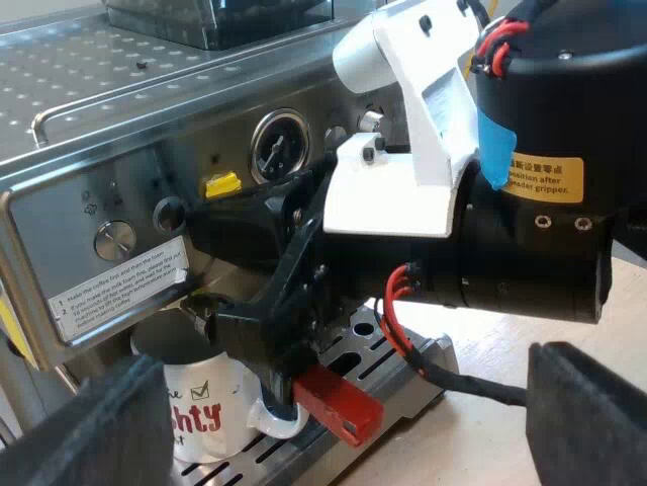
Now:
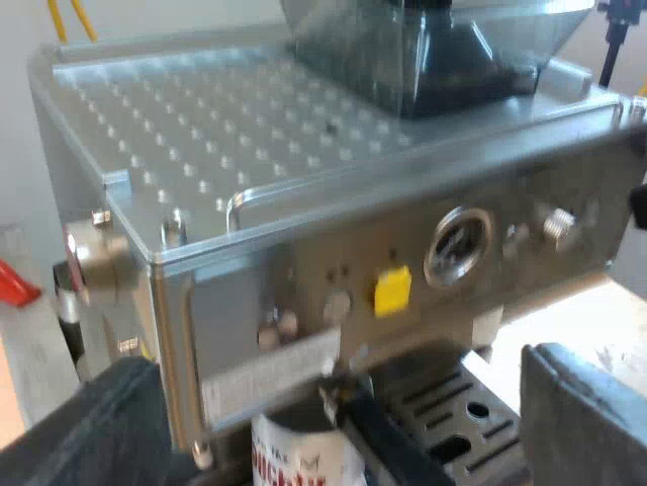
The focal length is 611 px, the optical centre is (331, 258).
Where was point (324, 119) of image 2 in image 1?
[135, 61]
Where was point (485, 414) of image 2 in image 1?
[370, 331]
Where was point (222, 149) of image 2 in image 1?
[35, 97]
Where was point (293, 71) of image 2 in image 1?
[107, 34]
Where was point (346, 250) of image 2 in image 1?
[165, 158]
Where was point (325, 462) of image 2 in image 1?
[214, 385]
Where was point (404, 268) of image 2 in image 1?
[231, 173]
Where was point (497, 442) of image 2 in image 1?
[383, 351]
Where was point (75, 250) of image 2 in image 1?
out of view
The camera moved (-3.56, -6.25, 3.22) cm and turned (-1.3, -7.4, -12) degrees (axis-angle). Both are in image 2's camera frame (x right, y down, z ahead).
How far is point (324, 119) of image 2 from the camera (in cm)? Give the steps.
Same point in image 1: (135, 61)
Lens distortion: small
Without the rotation = (135, 61) rotated by (1.3, 7.4, 12) degrees = (262, 24)
Disparity in y = 24 - 119 = -95 px
Pixels from centre = 24 - 258 = -234 px
Depth = (focal length × move down - pixels from centre × move ahead) / disparity = (611 × (-6.25) - (-234) × 3.22) / (-95) = (-3818.75 - (-753.48)) / (-95) = -3065.27 / (-95) = 32.3 cm
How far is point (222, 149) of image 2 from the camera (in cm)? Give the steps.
Same point in image 1: (35, 97)
Lens distortion: small
Without the rotation = (35, 97) rotated by (1.3, 7.4, 12) degrees = (164, 42)
Disparity in y = 42 - 149 = -107 px
Pixels from centre = 42 - 258 = -216 px
Depth = (focal length × move down - pixels from centre × move ahead) / disparity = (611 × (-6.25) - (-216) × 3.22) / (-107) = (-3818.75 - (-695.52)) / (-107) = -3123.23 / (-107) = 29.2 cm
